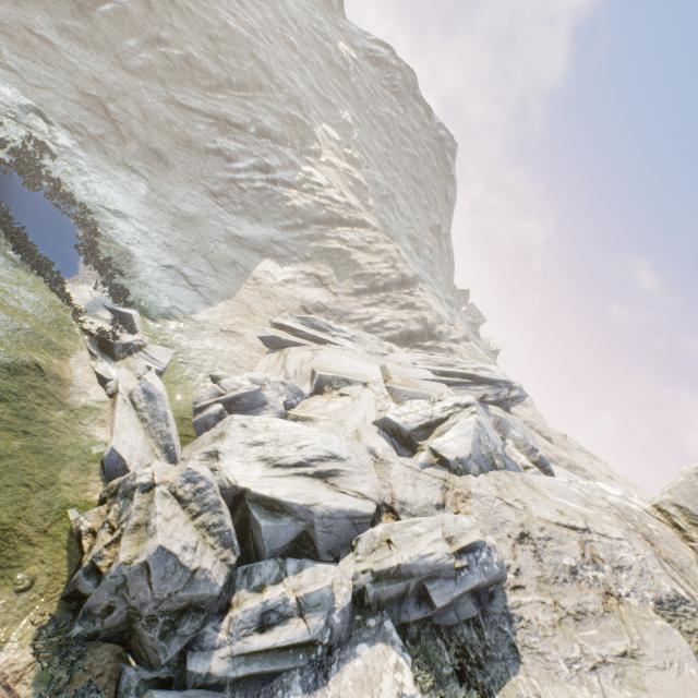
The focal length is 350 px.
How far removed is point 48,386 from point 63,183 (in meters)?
13.3

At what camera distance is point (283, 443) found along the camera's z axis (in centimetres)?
1223

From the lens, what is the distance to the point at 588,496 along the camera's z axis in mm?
14648

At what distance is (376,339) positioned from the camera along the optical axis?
101 feet

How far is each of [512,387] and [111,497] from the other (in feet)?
68.9

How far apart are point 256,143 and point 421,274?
3207 centimetres

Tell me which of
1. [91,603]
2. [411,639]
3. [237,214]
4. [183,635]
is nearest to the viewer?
[91,603]

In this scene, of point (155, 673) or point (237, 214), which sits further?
point (237, 214)

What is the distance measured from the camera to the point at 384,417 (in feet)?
52.6

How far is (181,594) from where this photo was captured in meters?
7.04

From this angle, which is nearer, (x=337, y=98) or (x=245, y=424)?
(x=245, y=424)

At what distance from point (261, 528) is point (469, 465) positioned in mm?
8577

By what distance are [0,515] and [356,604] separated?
821 centimetres

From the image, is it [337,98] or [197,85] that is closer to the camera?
[197,85]

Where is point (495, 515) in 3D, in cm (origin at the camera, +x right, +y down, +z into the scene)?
(506, 573, 1203)

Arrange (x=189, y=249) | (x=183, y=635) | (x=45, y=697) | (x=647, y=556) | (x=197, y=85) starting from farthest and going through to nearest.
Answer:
(x=197, y=85), (x=189, y=249), (x=647, y=556), (x=183, y=635), (x=45, y=697)

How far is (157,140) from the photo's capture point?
25547 mm

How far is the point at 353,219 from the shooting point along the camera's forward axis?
42.9 meters

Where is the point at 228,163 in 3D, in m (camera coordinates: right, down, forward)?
(-10.46, -16.14, 30.30)

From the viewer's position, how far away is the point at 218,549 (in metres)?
8.51

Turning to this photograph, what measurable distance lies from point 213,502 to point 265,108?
4345 centimetres

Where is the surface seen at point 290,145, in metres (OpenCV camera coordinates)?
(-6.88, -23.97, 41.12)

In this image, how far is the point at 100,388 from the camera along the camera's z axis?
11.3 m
